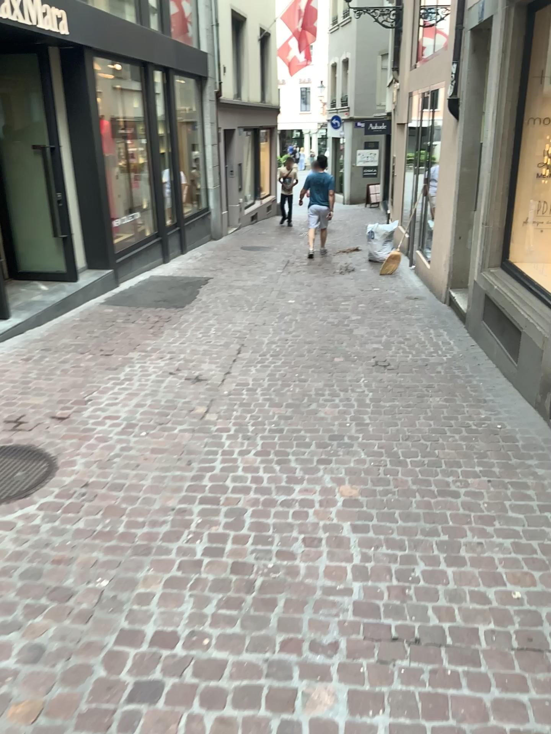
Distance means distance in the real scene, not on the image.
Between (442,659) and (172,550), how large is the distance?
1.16 m

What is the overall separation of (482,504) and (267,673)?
1.38m

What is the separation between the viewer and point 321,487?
3.08m

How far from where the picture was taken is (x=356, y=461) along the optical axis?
3.33 m

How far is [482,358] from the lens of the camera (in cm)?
489

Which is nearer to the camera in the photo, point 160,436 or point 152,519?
point 152,519

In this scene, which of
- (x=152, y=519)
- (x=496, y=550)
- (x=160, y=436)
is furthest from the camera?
(x=160, y=436)

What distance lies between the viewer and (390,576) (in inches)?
94.1

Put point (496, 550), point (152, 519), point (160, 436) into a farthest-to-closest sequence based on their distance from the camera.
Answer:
point (160, 436)
point (152, 519)
point (496, 550)

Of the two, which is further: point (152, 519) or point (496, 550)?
point (152, 519)

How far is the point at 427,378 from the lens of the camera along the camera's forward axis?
4527 millimetres

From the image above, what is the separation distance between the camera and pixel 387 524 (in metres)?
2.73

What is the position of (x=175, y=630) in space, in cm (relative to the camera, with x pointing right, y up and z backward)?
(-35, -95, -214)

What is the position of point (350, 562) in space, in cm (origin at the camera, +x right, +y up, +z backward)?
(31, -82, -248)

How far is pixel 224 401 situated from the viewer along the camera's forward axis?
4266 mm

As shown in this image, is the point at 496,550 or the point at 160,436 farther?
the point at 160,436

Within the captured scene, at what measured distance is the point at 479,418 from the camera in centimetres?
379

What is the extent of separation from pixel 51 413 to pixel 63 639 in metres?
2.13

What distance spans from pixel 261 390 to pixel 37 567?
224 centimetres

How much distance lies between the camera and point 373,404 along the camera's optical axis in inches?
162

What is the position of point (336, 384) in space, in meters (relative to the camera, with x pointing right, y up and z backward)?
(0.45, -0.19, -4.51)

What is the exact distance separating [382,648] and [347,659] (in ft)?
0.42

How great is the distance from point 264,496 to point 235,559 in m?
0.53
